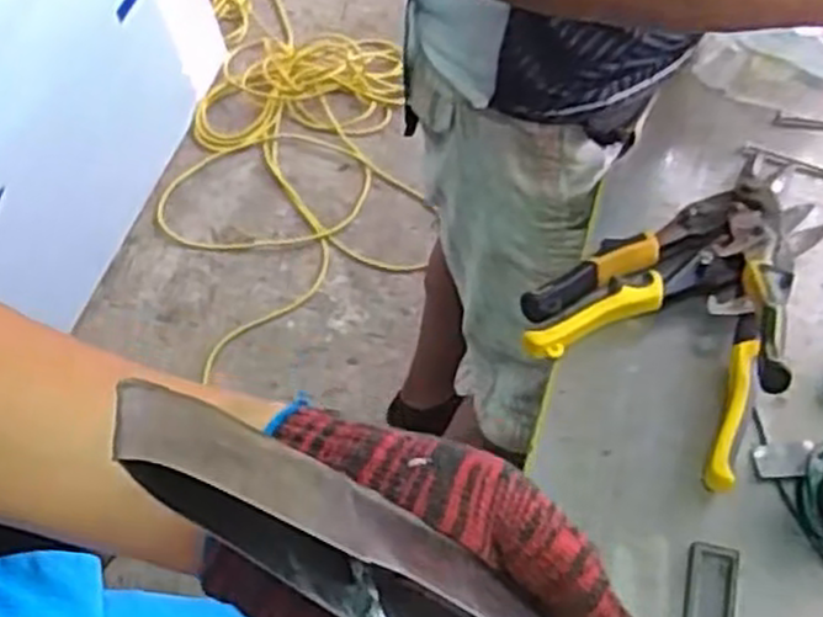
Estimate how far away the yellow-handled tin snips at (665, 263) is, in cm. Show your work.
Endpoints: (532, 355), (781, 209)
True size: about 20.0 cm
Size in pixels = sqrt((781 - 532)^2 + (355 - 209)^2) = 289 px
Focal length: about 930 px
Depth = focal length * true size / size in pixels = 930 * 20.0 / 289 = 64.4 cm
